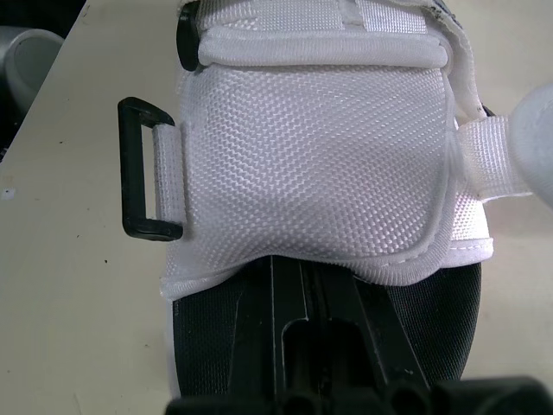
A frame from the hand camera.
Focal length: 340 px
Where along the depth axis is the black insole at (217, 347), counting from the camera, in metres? Somewhere near 0.082 metres.
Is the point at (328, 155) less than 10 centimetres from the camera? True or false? True.
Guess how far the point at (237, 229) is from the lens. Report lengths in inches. About 2.9 inches from the camera.
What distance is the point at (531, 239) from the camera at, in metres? Roughly 0.132 metres from the viewpoint.
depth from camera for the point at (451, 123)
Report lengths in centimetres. The camera is 8.6 centimetres from the point at (451, 123).
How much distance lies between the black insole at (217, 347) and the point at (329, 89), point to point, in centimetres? That's roughly 6.8 centimetres.
